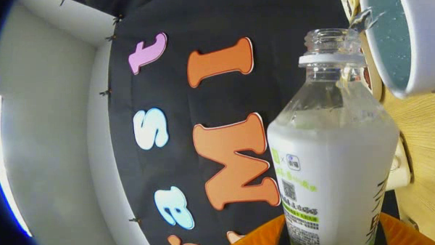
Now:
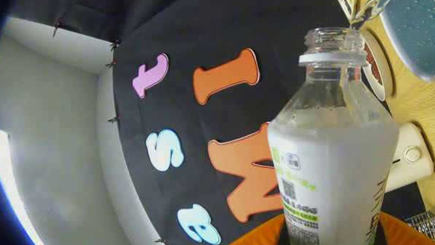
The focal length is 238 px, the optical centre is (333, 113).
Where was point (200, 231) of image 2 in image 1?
[175, 214]
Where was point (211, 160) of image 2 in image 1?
[194, 144]
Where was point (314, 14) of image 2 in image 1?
[316, 11]
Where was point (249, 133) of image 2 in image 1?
[235, 121]
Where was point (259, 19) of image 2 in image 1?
[262, 10]
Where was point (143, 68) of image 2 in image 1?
[141, 45]
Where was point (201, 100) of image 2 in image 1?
[193, 83]
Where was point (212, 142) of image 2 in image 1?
[197, 126]
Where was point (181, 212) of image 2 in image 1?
[158, 193]
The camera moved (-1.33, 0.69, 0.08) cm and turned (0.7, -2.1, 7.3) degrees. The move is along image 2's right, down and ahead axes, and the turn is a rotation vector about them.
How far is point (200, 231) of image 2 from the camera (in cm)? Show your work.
Same point in image 1: (175, 214)
Lens distortion: too large to triangulate
Depth by eye ~ 77.2 cm
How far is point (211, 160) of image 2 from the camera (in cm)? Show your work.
Same point in image 1: (194, 144)
Lens distortion: too large to triangulate
Depth by eye ~ 75.8 cm
